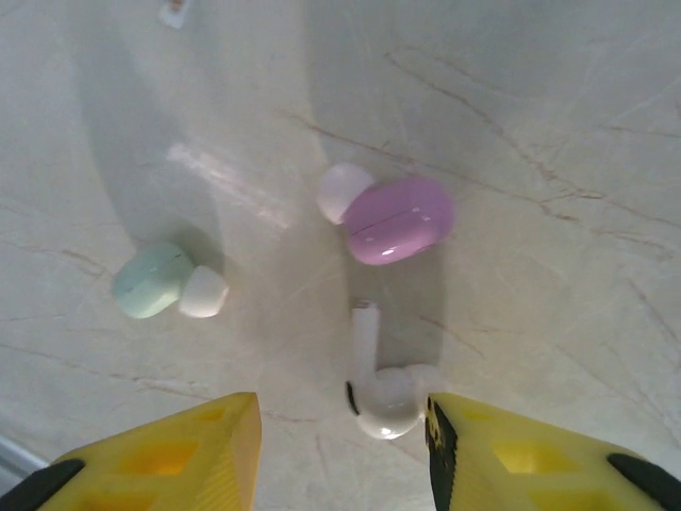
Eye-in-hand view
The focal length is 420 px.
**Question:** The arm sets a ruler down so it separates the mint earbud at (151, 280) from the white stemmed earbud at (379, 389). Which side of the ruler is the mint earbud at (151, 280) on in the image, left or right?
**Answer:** left

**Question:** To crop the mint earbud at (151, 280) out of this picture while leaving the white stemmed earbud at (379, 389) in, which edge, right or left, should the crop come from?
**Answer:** left

